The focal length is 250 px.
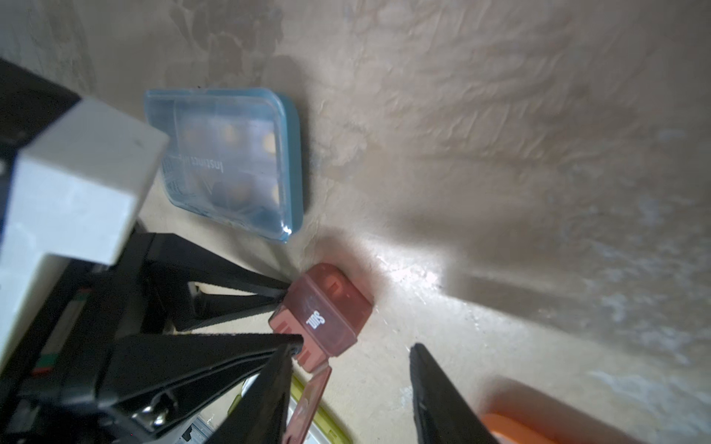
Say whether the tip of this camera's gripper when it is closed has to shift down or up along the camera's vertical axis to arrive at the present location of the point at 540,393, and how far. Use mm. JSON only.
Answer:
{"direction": "down", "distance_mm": 18}

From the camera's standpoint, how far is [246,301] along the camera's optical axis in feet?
0.53

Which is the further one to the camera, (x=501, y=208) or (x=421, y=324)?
(x=421, y=324)

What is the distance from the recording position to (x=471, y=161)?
0.09m

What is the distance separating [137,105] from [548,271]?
0.28 metres

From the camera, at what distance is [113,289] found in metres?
0.11

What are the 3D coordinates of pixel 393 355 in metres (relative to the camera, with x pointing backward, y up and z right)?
(-0.140, -0.071, 0.023)

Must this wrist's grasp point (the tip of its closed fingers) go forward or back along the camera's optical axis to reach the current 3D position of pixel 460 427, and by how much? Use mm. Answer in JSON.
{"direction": "back", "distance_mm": 35}

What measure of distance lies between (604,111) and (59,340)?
0.20 metres

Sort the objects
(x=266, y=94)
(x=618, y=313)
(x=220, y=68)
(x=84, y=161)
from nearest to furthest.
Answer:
(x=84, y=161), (x=618, y=313), (x=266, y=94), (x=220, y=68)

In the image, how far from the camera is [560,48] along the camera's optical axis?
0.07 m

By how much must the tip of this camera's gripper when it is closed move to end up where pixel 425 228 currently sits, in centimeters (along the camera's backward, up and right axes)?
(-1.3, 4.7, 3.1)

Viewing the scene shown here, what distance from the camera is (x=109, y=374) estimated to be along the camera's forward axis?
0.300ft

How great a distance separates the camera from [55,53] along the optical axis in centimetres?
24.3

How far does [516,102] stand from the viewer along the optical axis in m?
0.08

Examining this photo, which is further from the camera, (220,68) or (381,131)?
(220,68)

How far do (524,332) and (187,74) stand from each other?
0.22 m

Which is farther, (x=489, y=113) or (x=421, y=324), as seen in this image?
(x=421, y=324)

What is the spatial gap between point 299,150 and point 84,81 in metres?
0.26

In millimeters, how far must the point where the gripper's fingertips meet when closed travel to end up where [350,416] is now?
114

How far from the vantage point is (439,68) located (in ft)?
0.29

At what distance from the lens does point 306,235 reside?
0.473ft

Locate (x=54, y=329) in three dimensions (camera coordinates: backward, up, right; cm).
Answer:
(-9.4, -3.9, -11.1)

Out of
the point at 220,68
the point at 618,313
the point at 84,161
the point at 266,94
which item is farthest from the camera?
the point at 220,68

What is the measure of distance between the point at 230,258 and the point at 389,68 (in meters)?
0.17

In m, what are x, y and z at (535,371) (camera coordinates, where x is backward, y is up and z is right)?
(-0.104, -0.059, 0.077)

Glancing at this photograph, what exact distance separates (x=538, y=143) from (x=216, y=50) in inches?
6.34
